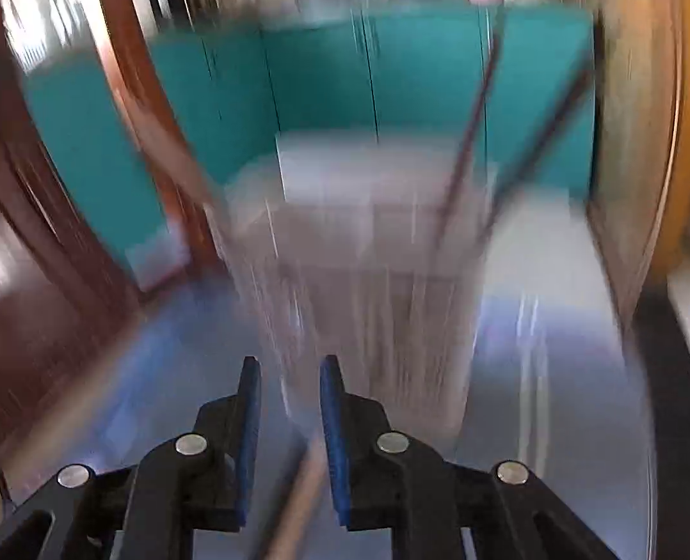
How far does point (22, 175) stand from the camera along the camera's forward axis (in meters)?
0.192

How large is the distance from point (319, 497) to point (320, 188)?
0.630ft

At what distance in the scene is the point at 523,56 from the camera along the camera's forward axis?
1.082 metres

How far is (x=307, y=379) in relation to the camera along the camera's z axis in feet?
0.811

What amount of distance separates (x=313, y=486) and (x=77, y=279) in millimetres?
219

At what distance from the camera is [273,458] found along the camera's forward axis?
0.250 meters

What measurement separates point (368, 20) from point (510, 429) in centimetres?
139.0

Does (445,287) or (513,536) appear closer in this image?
(513,536)

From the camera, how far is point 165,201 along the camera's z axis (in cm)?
31.1

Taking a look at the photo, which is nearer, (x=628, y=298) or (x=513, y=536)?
(x=513, y=536)

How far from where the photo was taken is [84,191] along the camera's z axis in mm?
781

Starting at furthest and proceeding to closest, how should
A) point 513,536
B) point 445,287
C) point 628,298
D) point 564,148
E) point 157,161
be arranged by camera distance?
point 564,148, point 628,298, point 157,161, point 445,287, point 513,536

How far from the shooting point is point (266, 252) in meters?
0.193

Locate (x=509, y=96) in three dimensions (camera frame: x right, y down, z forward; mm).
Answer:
(593, -627, 1189)

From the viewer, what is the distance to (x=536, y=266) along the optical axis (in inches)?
43.37

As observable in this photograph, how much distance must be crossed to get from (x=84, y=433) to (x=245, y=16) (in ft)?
4.912

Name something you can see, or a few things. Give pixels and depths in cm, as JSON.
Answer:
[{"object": "pale stick-like utensil", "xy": [280, 552], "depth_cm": 19.1}, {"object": "basket", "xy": [363, 296], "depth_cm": 18.6}]

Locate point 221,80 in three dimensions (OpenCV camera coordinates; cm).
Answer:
(-40.5, -68.3, 117.0)
